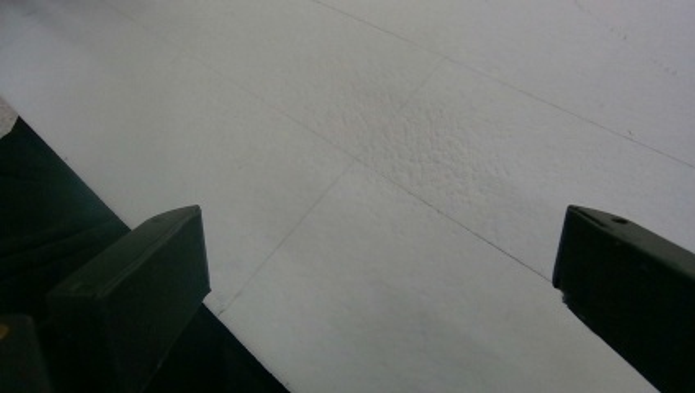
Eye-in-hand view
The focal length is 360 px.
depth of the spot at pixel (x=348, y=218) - 0.19 m.
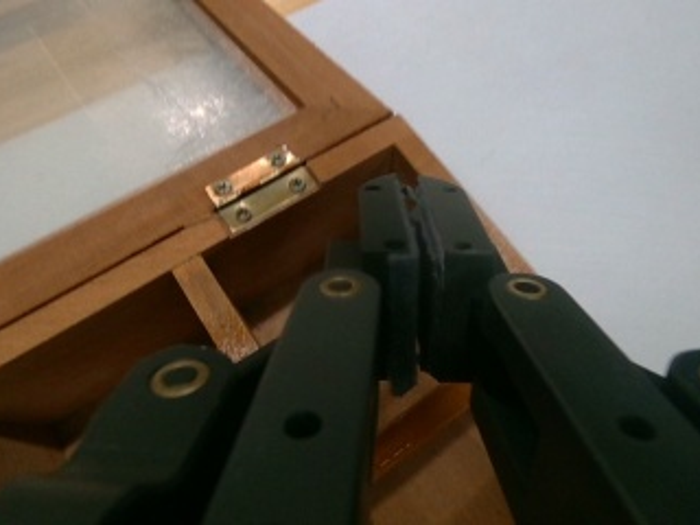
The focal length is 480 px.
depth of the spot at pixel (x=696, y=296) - 0.16 m.
